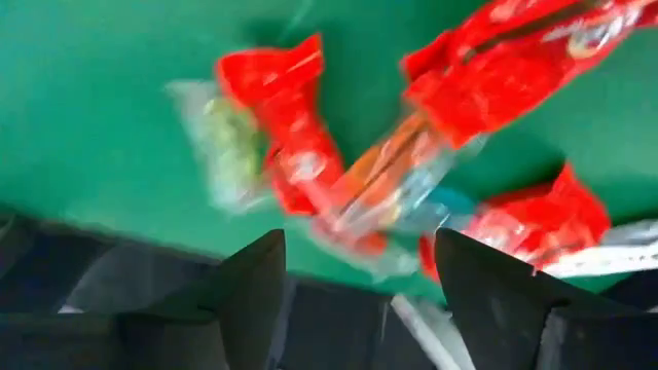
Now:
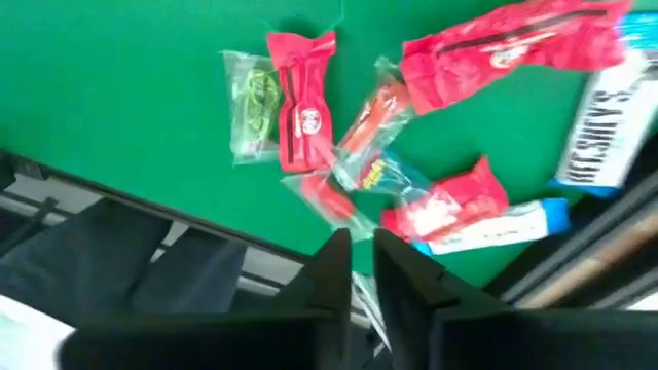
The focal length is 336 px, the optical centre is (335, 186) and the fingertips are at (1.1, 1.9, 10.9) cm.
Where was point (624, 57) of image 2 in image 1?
out of view
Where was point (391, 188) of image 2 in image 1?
[423, 221]
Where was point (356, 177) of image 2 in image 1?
[374, 223]
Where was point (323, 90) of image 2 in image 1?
[318, 117]
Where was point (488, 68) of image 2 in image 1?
[564, 61]
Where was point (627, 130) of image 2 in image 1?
out of view
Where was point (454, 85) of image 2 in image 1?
[506, 100]
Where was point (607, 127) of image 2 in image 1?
out of view
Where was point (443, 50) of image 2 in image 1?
[473, 54]
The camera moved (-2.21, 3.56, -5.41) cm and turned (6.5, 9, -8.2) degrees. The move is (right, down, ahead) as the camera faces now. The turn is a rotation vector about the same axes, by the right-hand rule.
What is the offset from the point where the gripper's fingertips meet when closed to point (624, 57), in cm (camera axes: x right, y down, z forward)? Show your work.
In image 1: out of view, so can't triangulate
Depth by eye ~ 13.5 cm
Right of the camera ~ 11.8 cm
Down from the camera ~ -5.3 cm
Offset = (right, down, depth) - fingertips = (11.8, -5.3, 13.5) - (1.1, 1.9, 10.9) = (10.7, -7.2, 2.6) cm
Between the fingers? no
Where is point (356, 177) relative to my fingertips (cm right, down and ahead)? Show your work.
In image 1: (374, 223)
Lens distortion: small
With the camera's turn undone = (374, 223) rotated by (-6.5, -9, 8.2) degrees = (313, 263)
Disparity in y = 263 - 177 = 86 px
Pixels from centre = 263 - 186 = 77 px
Depth = (focal length * move down - pixels from centre * move ahead) / disparity = (336 * 3.56 - 77 * (-5.41)) / 86 = (1196.16 - (-416.57)) / 86 = 1612.73 / 86 = 18.8 cm
Right of the camera = (x - centre x) * depth / focal length = (356 - 335) * 18.8 / 336 = 1.2 cm
Down from the camera = (y - centre y) * depth / focal length = (177 - 186) * 18.8 / 336 = -0.5 cm
Offset = (right, down, depth) - fingertips = (1.2, -0.5, 18.8) - (1.1, 1.9, 10.9) = (0.1, -2.4, 7.9) cm
Between the fingers? no
